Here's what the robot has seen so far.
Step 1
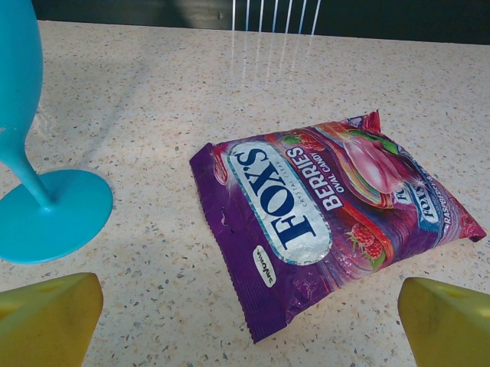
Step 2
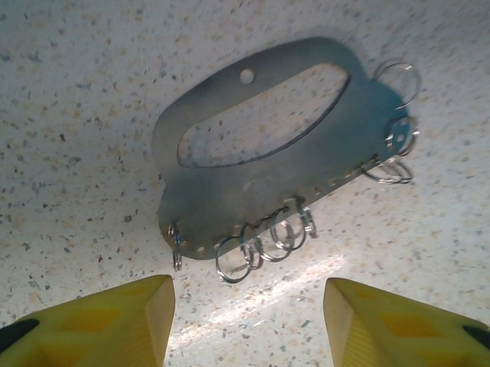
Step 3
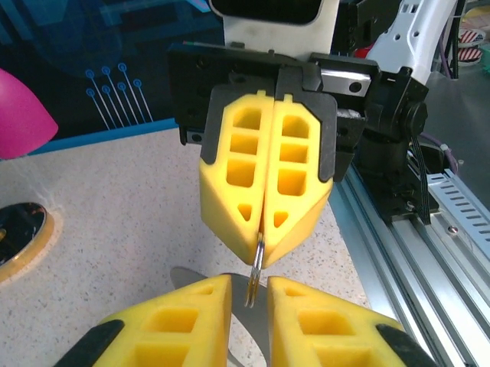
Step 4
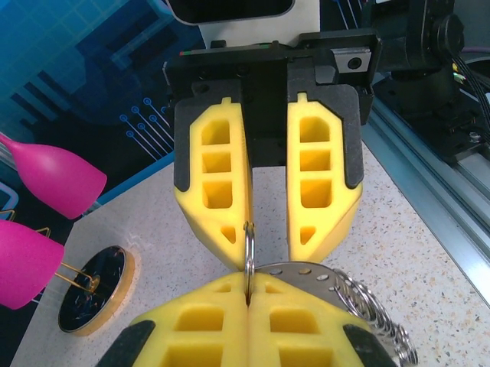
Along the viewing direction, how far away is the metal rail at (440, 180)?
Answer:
About 32.1 centimeters
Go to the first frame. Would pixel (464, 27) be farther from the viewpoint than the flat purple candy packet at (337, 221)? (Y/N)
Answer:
Y
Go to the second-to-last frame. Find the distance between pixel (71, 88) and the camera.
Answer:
About 65.4 centimeters
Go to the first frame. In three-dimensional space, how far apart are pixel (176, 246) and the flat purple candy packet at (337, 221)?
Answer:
About 9.8 centimeters
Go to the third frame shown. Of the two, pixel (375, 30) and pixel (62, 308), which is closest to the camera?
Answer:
Pixel (375, 30)
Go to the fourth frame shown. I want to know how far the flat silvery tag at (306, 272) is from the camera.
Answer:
About 9.2 centimeters
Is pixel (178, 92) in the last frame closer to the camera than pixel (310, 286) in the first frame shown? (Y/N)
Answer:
Y
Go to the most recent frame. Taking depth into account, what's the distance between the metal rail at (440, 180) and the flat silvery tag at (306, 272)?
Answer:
About 30.1 centimeters
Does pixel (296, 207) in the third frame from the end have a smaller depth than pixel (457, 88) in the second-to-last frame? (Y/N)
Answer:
Y
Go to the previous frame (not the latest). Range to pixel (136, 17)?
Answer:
About 57.4 centimeters
